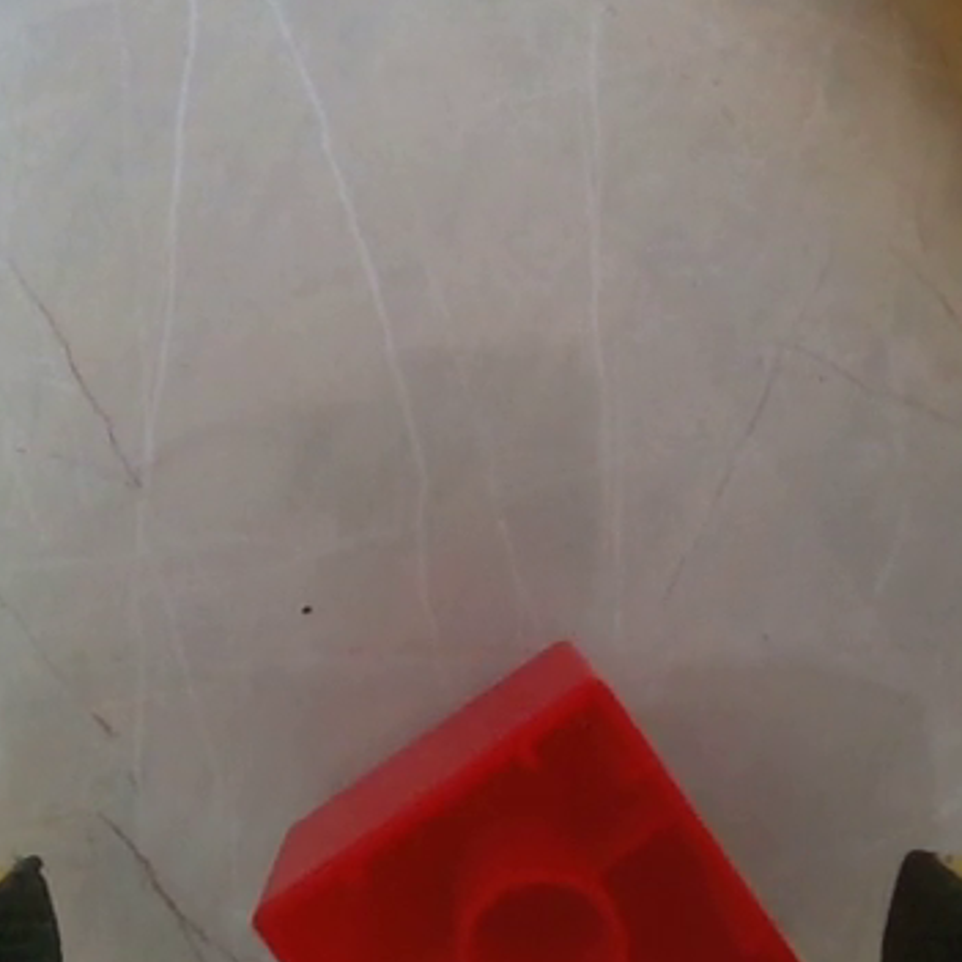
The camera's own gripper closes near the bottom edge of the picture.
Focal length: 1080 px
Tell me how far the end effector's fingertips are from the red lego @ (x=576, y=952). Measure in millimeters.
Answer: The gap is 15 mm.
